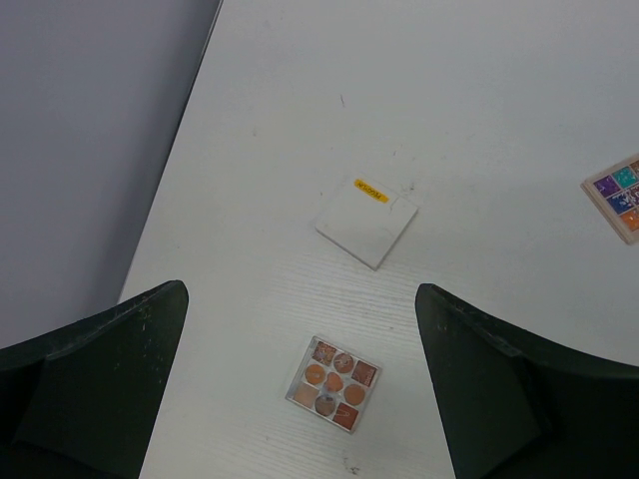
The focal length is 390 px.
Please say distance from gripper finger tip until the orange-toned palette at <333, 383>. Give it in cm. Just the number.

24.4

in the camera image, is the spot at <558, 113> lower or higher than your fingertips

higher

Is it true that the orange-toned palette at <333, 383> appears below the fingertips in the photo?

yes

